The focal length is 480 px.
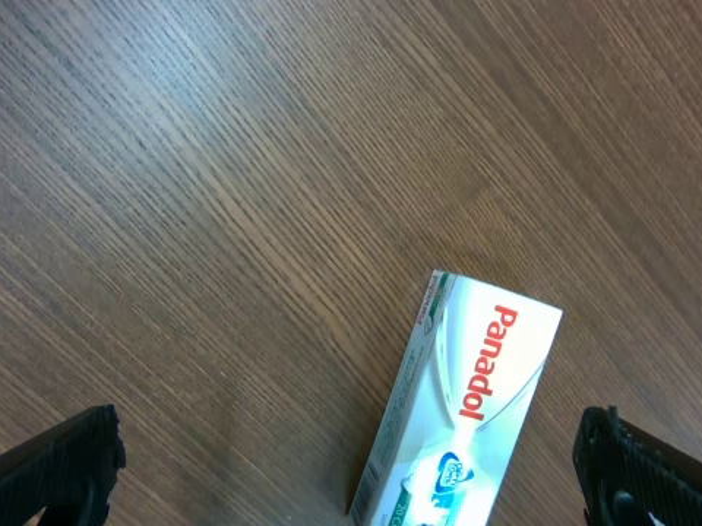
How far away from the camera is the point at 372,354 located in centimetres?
20.7

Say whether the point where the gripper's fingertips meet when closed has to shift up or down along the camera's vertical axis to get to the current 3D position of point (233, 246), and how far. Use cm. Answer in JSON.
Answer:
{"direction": "up", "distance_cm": 4.1}

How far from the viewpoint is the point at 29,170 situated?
17.8 centimetres

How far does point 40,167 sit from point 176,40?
0.071 meters

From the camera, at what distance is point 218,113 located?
0.188 metres

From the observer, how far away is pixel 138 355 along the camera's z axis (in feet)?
0.622

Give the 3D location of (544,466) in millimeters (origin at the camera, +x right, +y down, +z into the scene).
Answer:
(93, 98, 227)

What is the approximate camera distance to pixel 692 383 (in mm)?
239

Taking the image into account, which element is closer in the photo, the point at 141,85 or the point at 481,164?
the point at 141,85

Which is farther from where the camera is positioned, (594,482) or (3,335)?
(3,335)

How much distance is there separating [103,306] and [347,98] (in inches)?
5.07

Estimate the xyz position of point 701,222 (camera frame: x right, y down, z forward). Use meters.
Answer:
(0.174, -0.020, 0.233)

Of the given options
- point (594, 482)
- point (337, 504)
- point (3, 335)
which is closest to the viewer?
point (594, 482)

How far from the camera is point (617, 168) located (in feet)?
0.730

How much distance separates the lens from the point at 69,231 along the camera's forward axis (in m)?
0.182

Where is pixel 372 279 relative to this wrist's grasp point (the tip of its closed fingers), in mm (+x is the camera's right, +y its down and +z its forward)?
(10, -27, 110)

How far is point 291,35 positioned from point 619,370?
0.708 feet

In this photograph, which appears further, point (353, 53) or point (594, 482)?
point (353, 53)

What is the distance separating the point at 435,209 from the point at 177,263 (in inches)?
4.33

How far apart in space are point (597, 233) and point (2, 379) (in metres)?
0.261

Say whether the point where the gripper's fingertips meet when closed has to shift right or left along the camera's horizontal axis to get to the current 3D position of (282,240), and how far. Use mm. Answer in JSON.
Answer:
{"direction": "left", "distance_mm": 27}

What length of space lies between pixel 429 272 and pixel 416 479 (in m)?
0.085

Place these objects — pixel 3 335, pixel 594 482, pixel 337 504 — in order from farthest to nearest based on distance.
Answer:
1. pixel 337 504
2. pixel 3 335
3. pixel 594 482

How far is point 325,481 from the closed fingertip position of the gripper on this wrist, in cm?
12.9

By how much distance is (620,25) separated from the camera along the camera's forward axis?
21.7 centimetres

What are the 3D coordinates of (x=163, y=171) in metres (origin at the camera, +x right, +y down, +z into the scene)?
(-0.074, -0.036, 0.186)

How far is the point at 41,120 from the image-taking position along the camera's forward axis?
0.581 ft
